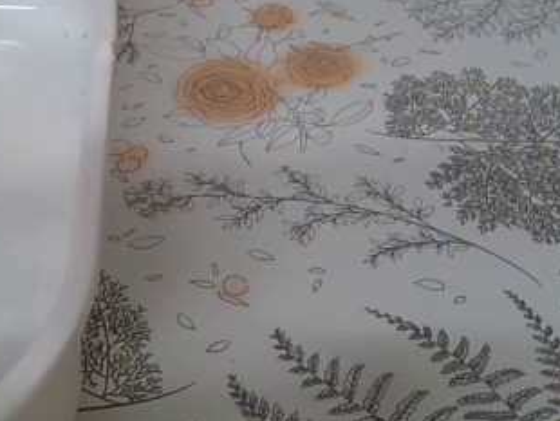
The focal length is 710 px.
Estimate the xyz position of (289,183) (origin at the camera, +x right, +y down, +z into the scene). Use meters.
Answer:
(0.003, -0.009, 0.244)

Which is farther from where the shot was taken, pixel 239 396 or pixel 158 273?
pixel 158 273

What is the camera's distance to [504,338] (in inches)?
8.31

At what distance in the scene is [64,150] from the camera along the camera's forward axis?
0.779 ft

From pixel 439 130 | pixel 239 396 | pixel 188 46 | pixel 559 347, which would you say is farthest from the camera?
pixel 188 46

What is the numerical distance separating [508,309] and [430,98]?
0.097m

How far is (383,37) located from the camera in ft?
1.010

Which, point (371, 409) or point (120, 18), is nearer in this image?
point (371, 409)

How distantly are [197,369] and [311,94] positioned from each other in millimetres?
127

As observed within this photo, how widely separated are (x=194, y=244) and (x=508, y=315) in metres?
0.095

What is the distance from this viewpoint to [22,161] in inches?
9.18

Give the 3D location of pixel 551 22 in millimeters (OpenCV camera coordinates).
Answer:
(119, -83, 327)

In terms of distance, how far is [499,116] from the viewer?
279mm

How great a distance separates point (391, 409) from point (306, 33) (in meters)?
0.172

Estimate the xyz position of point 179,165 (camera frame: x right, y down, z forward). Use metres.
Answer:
(-0.035, -0.016, 0.244)

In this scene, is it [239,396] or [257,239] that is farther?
[257,239]

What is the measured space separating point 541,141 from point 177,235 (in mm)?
140

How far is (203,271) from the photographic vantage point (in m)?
0.215

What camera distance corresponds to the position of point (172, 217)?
228 millimetres

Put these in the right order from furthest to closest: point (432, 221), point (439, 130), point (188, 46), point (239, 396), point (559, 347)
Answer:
point (188, 46)
point (439, 130)
point (432, 221)
point (559, 347)
point (239, 396)

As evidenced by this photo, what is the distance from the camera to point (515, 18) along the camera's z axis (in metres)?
0.326

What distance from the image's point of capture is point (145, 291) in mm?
207

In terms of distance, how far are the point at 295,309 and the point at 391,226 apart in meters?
0.047
